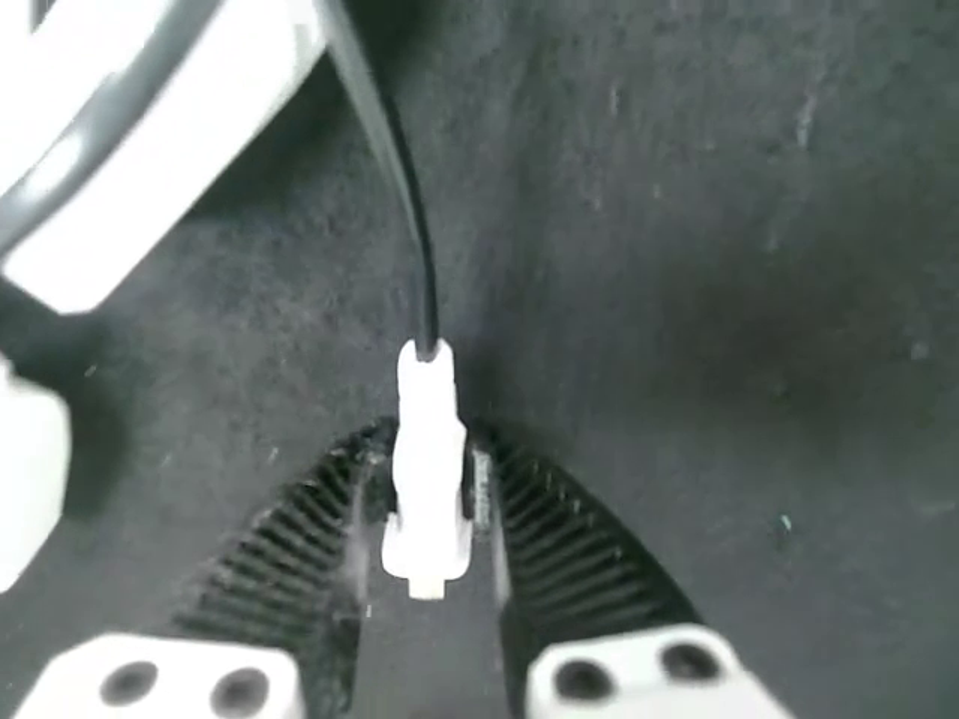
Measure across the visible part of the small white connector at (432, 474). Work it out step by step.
Real span ≈ 4.6 cm
Edges: (422, 598), (443, 342)
Apparent span = √((443 − 422)² + (598 − 342)²) = 257 px
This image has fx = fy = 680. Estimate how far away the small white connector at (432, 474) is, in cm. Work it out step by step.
Depth = focal length × real span / apparent span = 680 × 4.6 / 257 = 12.2 cm
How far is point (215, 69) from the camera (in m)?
0.075
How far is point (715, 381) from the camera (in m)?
0.120
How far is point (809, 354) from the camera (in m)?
0.116
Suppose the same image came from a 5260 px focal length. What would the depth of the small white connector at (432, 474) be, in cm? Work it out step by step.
Depth = focal length × real span / apparent span = 5260 × 4.6 / 257 = 94.1 cm
